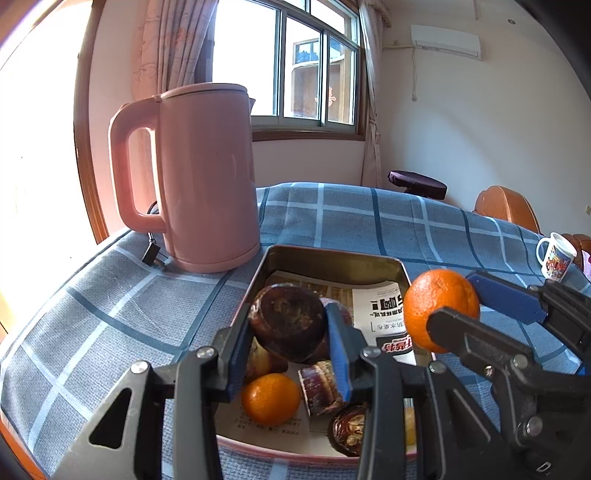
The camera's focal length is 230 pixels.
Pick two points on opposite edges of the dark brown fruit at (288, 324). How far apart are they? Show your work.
Physical size ≈ 3.9 cm
Endpoints: (287, 282), (289, 361)
Size in pixels = √((289 − 287)² + (361 − 282)²) = 79 px
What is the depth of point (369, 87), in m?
1.72
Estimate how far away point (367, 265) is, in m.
0.24
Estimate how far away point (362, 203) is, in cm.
39.4
